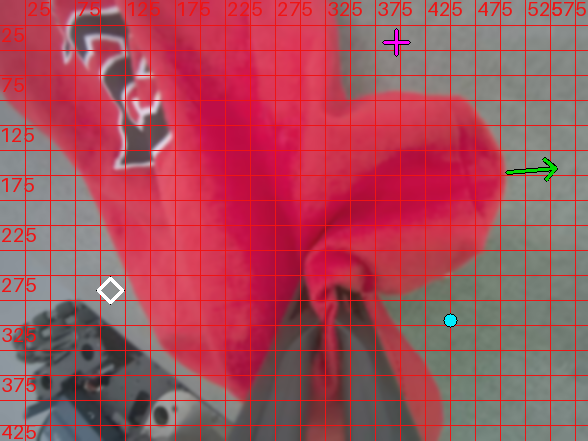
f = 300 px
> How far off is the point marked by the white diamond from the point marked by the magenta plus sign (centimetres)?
19.6
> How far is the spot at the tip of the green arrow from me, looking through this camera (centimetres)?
10.4
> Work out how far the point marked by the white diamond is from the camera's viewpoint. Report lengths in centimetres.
18.2
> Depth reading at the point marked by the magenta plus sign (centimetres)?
12.5
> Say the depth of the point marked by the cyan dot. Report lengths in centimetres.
11.4
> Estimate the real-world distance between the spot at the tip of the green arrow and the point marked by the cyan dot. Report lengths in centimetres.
7.0
